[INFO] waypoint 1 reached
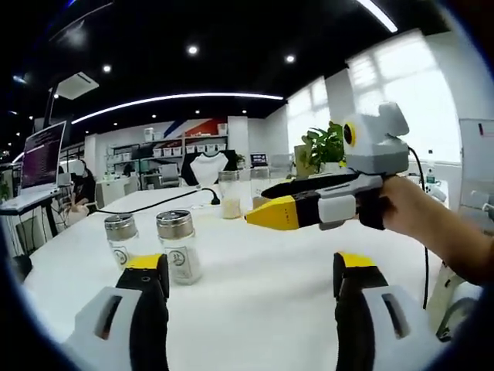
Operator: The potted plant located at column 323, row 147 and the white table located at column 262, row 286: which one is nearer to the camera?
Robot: white table
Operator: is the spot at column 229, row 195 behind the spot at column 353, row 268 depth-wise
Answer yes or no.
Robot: Yes.
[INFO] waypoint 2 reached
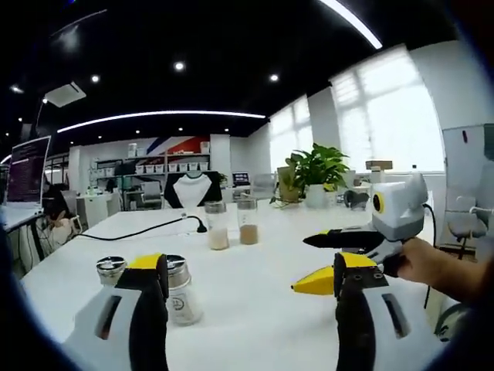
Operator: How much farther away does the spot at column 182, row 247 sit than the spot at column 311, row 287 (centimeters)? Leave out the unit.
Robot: 26.9
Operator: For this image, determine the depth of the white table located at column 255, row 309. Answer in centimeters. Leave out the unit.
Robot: 17.7
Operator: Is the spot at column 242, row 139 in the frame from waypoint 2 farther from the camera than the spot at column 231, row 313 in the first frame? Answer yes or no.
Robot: Yes.
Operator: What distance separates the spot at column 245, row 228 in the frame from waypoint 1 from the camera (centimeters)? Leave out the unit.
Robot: 35.7
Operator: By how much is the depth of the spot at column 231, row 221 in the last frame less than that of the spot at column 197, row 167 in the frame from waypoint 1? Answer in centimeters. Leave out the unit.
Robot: 57.0
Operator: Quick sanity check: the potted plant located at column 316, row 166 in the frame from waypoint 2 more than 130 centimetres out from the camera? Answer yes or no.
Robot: No.
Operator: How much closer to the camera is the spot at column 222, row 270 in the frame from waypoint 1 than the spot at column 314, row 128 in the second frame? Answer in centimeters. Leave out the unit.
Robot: 270.6
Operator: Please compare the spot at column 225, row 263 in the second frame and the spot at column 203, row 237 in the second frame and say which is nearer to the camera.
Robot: spot at column 225, row 263 in the second frame
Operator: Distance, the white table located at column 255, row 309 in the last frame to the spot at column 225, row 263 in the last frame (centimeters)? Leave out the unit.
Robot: 15.4
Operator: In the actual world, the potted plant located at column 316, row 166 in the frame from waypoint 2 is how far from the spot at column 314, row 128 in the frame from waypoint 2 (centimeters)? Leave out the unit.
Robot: 247.7
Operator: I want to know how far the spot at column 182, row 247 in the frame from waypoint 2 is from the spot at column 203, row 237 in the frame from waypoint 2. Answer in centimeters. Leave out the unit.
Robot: 9.5
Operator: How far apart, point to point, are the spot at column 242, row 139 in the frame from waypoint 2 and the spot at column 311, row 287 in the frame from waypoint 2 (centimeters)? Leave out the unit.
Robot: 596.3
